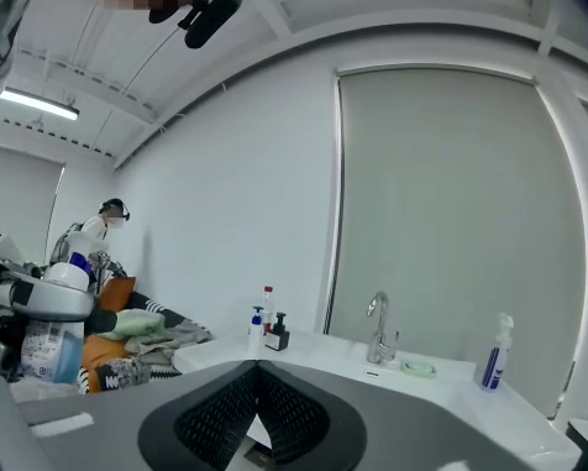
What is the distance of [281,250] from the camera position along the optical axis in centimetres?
89.1

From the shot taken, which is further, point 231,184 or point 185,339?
point 231,184

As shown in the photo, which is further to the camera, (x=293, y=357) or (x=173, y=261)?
(x=173, y=261)

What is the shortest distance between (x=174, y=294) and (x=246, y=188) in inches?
37.06

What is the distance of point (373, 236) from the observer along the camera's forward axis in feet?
2.99

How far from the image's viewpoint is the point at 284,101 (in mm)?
1115

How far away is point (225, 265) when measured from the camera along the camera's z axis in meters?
1.01

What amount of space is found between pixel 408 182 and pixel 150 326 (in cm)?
156.0

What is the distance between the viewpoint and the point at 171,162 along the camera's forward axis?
1.56 metres

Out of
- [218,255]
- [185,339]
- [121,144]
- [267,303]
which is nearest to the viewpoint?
[267,303]

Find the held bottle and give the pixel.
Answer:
[50, 354]

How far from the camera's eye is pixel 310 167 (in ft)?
3.07

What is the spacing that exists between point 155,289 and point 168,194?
2.877 feet

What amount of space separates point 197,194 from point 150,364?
3.728 ft

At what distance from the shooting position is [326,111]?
0.97 meters

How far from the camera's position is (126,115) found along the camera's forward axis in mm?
1479

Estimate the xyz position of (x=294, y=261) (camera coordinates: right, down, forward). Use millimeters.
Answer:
(4, 118, 850)

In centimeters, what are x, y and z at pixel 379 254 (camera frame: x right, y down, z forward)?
(41.3, 8.1, 88.2)
